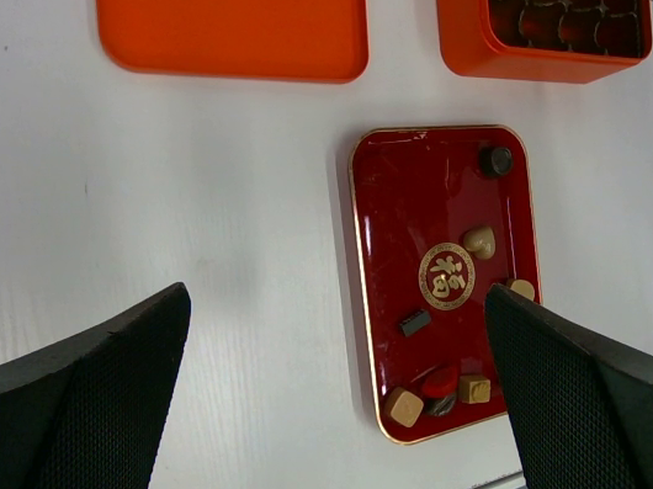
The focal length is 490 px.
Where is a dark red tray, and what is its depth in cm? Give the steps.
Position in the image: (408, 211)
Edges: (433, 127), (465, 426)
Apparent size = sqrt((465 - 433)^2 + (426 - 127)^2) = 301 px
Physical size: about 24.0 cm
Distance = focal length * physical size / apparent size = 490 * 24.0 / 301 = 39.1 cm
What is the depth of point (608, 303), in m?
0.47
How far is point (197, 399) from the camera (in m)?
0.32
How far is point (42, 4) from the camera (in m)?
0.29
